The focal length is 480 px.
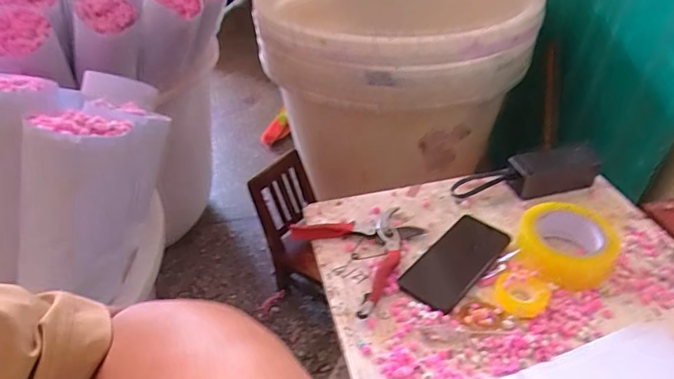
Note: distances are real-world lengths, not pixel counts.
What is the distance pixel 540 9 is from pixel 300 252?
0.88m

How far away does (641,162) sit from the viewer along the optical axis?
1065mm

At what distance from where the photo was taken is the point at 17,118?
0.53m

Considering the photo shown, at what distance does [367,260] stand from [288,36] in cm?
64.8

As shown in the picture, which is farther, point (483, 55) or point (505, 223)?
point (483, 55)

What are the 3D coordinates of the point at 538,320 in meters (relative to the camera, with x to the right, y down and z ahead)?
(0.230, 0.150, 0.545)

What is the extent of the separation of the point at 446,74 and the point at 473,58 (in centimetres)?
6.5

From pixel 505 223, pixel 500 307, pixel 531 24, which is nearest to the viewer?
pixel 500 307

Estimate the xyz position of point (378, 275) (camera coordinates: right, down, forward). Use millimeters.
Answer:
(54, 111, 615)

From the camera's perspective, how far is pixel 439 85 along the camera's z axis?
1.05 metres

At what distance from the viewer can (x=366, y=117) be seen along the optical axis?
111.7 centimetres

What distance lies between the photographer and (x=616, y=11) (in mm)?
1113

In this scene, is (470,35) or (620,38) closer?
(470,35)

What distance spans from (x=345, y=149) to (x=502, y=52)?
43.5 cm

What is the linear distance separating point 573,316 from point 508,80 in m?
0.71

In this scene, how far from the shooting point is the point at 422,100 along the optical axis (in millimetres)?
1071

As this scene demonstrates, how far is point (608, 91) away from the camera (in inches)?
47.00

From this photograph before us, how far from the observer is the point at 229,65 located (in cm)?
265.0

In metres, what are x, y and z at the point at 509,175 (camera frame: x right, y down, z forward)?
(0.265, -0.021, 0.733)

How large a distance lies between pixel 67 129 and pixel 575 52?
4.079 ft

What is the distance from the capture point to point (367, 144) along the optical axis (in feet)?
3.92

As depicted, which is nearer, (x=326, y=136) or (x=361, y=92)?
(x=361, y=92)

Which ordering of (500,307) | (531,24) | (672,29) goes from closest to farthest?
(500,307), (672,29), (531,24)
